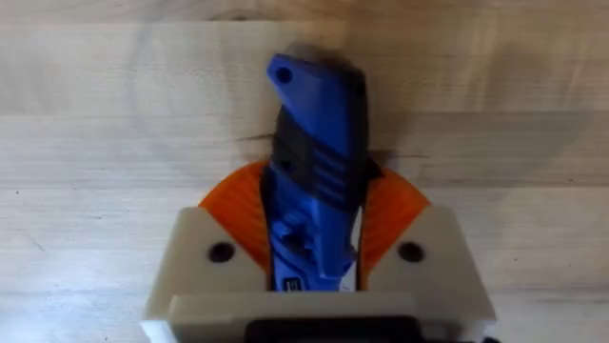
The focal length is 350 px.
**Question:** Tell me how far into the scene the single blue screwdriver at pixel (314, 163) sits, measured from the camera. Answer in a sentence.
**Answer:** The single blue screwdriver at pixel (314, 163) appears at a camera distance of 17.4 centimeters.

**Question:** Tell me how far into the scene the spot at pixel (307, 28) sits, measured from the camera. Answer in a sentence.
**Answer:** The spot at pixel (307, 28) appears at a camera distance of 17.3 centimeters.

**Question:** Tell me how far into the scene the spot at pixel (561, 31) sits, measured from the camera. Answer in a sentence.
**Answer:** The spot at pixel (561, 31) appears at a camera distance of 17.5 centimeters.

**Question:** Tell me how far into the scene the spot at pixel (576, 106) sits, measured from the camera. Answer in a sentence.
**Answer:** The spot at pixel (576, 106) appears at a camera distance of 19.2 centimeters.

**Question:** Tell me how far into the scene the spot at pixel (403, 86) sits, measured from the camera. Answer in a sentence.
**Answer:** The spot at pixel (403, 86) appears at a camera distance of 18.6 centimeters.

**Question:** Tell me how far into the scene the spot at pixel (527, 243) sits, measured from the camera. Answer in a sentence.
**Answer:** The spot at pixel (527, 243) appears at a camera distance of 23.2 centimeters.

